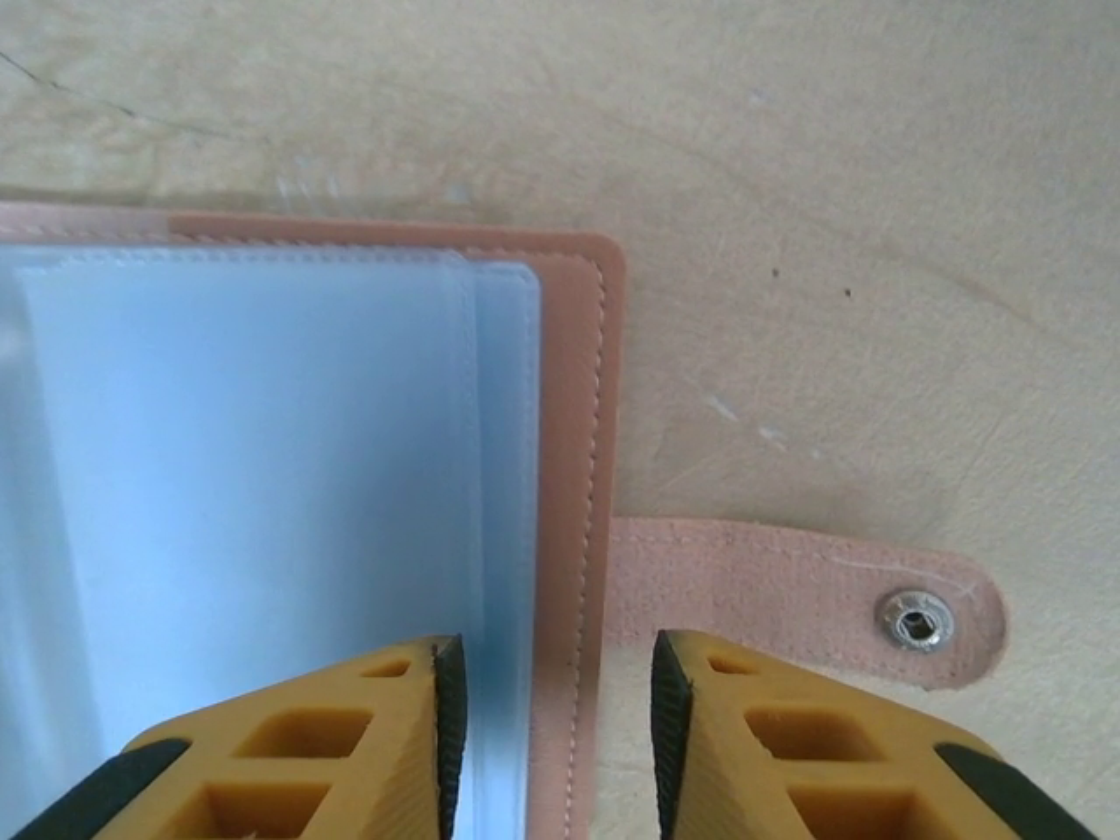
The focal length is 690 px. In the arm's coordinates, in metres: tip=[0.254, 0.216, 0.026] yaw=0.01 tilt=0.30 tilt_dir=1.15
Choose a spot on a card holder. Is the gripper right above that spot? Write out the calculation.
Card holder: at (569, 455)
Where the gripper would land: (551, 620)
Offset right in the picture ~ 0.002 m
Offset up in the picture ~ 0.027 m
Picture right, in the arm's axes = (cos(yaw), sin(yaw)) = (cos(0.01), sin(0.01)) = (1.000, 0.010)
Picture up, in the arm's axes = (-sin(yaw), cos(yaw)) = (-0.010, 1.000)
Move = offset right * picture right + offset up * picture up = 0.002 * (1.000, 0.010) + 0.027 * (-0.010, 1.000) = (0.002, 0.027) m
New position = tip + move = (0.254, 0.216) + (0.002, 0.027) = (0.256, 0.243) m
Distance to move = sqrt(0.002**2 + 0.027**2) = 0.027 m
Lined up (within 0.02 m)? 0.027 >= 0.02, so no
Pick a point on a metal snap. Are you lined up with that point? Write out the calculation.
Metal snap: at (916, 618)
Where the gripper would land: (551, 620)
Offset right in the picture ~ 0.062 m
Offset up in the picture ~ -0.006 m
Picture right, in the arm's axes = (cos(yaw), sin(yaw)) = (cos(0.01), sin(0.01)) = (1.000, 0.010)
Picture up, in the arm's axes = (-sin(yaw), cos(yaw)) = (-0.010, 1.000)
Move = offset right * picture right + offset up * picture up = 0.062 * (1.000, 0.010) + (-0.006) * (-0.010, 1.000) = (0.062, -0.005) m
New position = tip + move = (0.254, 0.216) + (0.062, -0.005) = (0.316, 0.211) m
Distance to move = sqrt(0.062**2 + (-0.005)**2) = 0.062 m
Lined up (within 0.02 m)? 0.062 >= 0.02, so no
